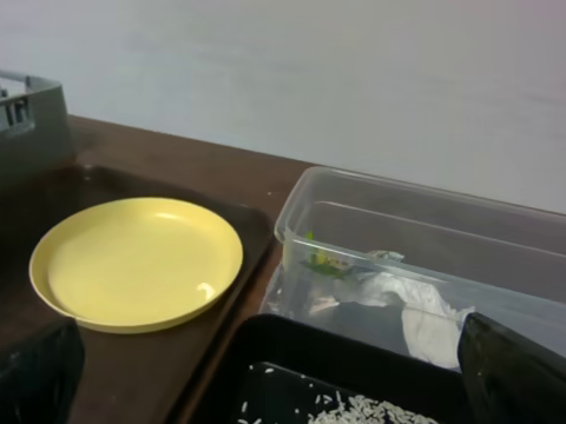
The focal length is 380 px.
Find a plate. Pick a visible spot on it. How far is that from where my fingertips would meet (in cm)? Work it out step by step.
Where the fingertips would meet: pixel (262, 350), depth ≈ 9.5 cm
Plate: pixel (137, 263), depth ≈ 36.3 cm
Forward = object depth - fingertip depth = 36.3 - 9.5 = 26.8 cm
Right of the fingertips ≈ -11.9 cm
Down from the fingertips ≈ 1.5 cm
Distance = √(forward² + right² + down²) = √(26.8² + (-11.9)² + 1.5²) = 29.4 cm
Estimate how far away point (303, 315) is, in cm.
30.3
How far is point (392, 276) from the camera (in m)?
0.264
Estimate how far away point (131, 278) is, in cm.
34.5
